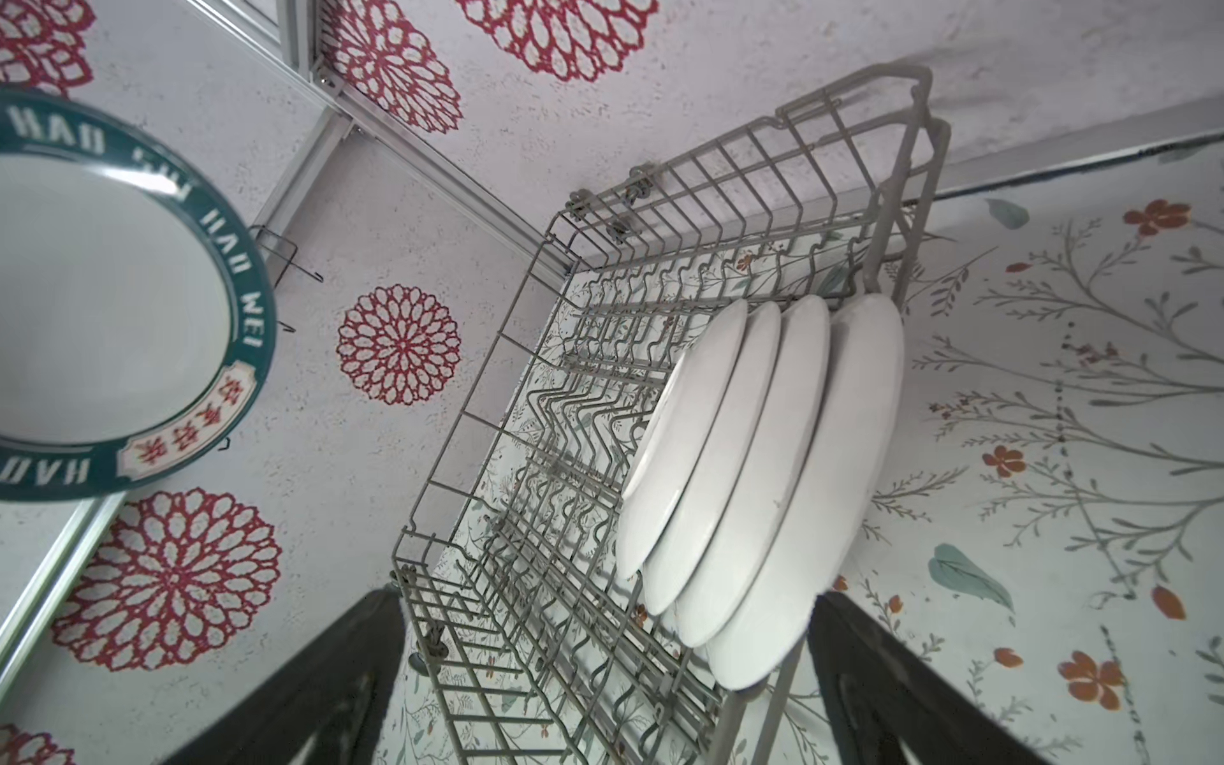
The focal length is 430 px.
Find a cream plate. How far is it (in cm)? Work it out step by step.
Pixel: (767, 625)
Endpoints: (743, 687), (892, 303)
Span in the image = sqrt((892 - 743)^2 + (687 - 303)^2) = 412 px
Actual span ≈ 14.6 cm
Distance = focal length * actual span / span in the image = 430 * 14.6 / 412 = 15.2 cm
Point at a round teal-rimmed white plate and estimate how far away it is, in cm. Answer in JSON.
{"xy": [138, 312], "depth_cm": 21.9}
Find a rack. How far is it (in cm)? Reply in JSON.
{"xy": [775, 213], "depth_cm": 38.9}
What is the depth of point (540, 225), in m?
0.699
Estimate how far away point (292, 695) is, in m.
0.065
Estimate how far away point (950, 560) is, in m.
0.204
